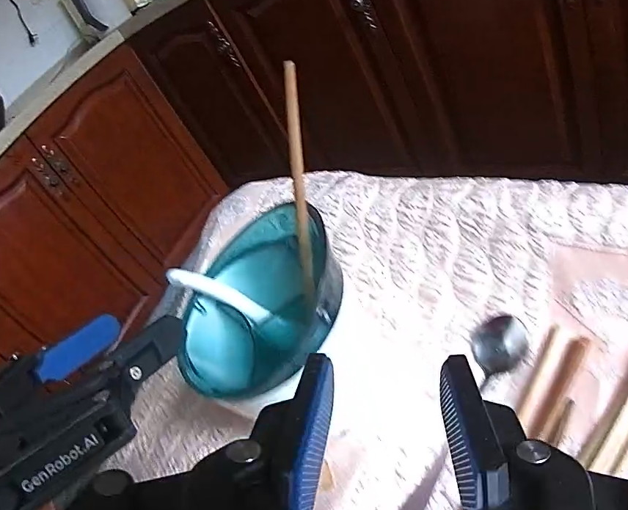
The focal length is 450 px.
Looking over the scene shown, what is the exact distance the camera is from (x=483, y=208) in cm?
32.0

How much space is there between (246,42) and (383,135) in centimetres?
41.8

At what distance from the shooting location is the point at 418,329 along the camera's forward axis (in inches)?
13.25

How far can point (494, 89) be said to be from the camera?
32.46 inches

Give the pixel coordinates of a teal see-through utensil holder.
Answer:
[238,324]

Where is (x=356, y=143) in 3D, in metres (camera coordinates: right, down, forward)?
(0.108, -0.291, 1.149)

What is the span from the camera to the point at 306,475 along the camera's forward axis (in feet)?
0.264

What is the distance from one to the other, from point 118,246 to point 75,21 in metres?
1.019

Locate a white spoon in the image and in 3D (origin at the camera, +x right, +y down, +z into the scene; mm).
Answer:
[221,289], at (-62, 23, 299)

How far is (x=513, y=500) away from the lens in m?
0.068

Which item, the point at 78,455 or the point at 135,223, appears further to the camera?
the point at 135,223

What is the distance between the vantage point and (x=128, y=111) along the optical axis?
1.244m

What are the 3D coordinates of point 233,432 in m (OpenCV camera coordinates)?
(-0.070, 0.147, 0.352)

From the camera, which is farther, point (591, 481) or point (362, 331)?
point (362, 331)

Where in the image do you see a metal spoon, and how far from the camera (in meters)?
[500, 344], 0.290 meters

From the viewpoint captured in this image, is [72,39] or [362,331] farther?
[72,39]

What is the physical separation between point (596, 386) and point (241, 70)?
1.102 m

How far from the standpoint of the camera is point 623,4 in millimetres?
538

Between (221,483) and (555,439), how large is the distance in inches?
9.38

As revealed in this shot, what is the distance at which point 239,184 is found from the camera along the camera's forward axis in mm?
1567
